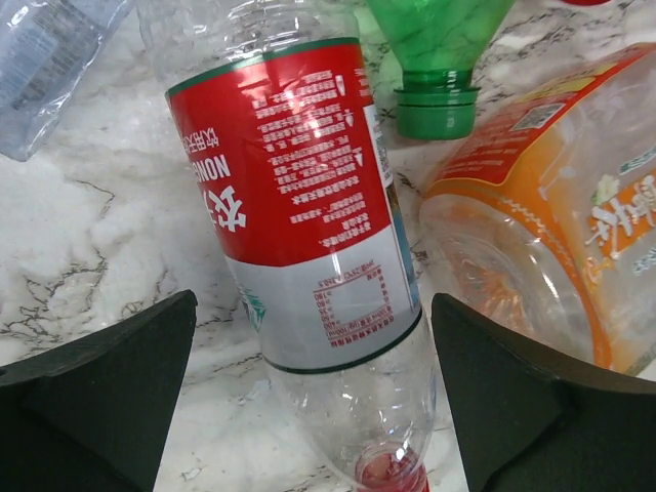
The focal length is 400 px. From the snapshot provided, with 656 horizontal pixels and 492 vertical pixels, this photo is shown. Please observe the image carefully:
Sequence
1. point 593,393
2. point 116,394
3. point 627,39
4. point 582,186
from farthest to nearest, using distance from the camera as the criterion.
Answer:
point 627,39 > point 582,186 > point 116,394 > point 593,393

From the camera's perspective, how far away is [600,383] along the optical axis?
0.066 metres

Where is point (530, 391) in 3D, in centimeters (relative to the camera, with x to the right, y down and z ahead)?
(3.8, 2.7, 7.7)

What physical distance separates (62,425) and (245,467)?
5.66 inches

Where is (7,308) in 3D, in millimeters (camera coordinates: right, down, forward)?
(-128, 23, 157)

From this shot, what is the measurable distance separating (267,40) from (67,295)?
0.131 metres

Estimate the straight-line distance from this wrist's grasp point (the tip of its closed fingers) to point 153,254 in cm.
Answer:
7.0

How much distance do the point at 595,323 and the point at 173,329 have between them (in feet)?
0.458

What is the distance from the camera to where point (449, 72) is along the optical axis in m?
0.145

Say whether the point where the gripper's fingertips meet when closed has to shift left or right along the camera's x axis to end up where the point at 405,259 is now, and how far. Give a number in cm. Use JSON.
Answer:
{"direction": "right", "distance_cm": 3.0}

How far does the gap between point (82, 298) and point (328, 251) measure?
0.377 ft

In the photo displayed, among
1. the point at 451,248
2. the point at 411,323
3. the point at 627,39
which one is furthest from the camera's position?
the point at 627,39

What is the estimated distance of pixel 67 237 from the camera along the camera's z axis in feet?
0.511

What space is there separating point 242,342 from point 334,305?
0.082 meters

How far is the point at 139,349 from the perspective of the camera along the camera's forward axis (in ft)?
0.345

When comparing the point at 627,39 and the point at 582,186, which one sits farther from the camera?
the point at 627,39

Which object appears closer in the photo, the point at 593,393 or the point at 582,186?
the point at 593,393

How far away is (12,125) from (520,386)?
0.531 ft

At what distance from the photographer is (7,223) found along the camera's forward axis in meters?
0.150

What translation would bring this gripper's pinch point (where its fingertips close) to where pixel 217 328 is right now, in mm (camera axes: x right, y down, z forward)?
(-44, 15, 28)

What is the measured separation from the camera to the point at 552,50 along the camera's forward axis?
0.589 feet

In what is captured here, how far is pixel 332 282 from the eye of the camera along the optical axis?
11.3cm

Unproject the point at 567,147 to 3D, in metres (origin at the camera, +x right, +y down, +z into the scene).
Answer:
(0.079, -0.035, 0.133)

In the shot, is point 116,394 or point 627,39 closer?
point 116,394

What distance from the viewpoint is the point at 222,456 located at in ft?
0.636

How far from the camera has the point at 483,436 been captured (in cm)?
10.0

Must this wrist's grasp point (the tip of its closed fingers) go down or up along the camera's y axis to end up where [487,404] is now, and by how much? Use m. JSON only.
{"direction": "down", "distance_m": 0.018}
